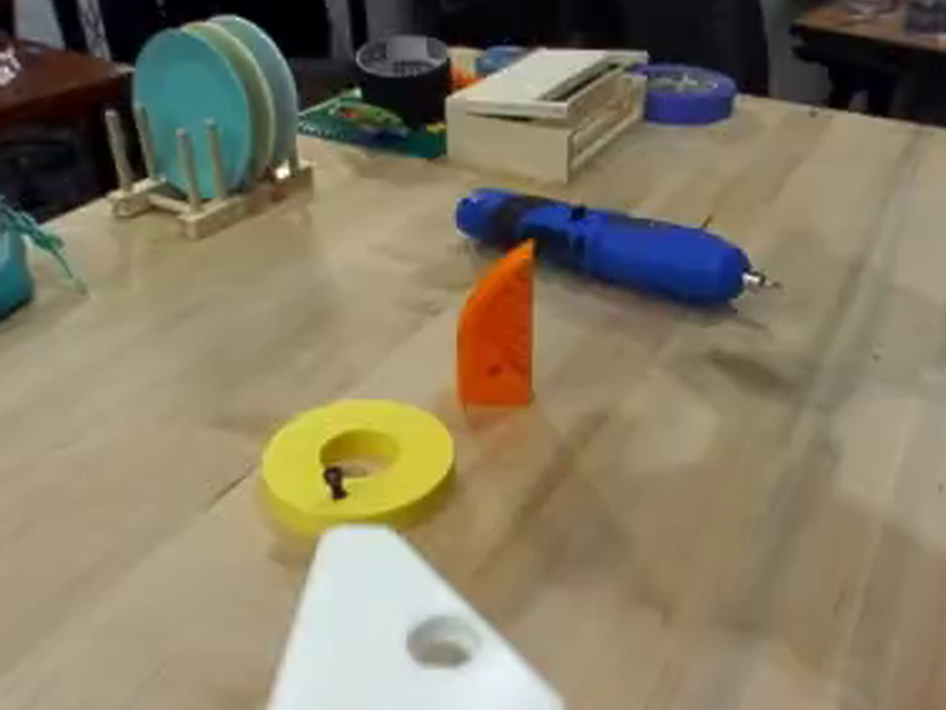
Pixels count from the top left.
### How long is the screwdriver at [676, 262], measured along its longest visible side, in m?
approximately 0.222 m

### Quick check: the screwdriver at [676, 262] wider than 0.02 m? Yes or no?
yes

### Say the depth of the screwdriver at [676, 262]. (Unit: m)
approximately 0.564 m

